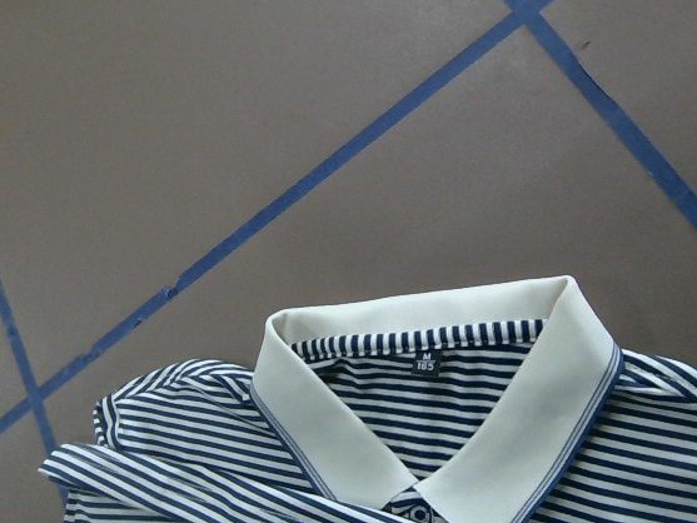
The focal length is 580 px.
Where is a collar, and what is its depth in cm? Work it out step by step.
Position in the image: (491, 487)
Opposite edges: (288, 443), (601, 405)
Size in the image = sqrt((601 - 288)^2 + (443 - 405)^2) = 315 px
Physical size: about 15.5 cm
Depth = focal length * physical size / size in the image = 580 * 15.5 / 315 = 28.5 cm
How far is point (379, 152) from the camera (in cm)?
33.0
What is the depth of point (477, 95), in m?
0.315
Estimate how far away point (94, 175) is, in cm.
40.3
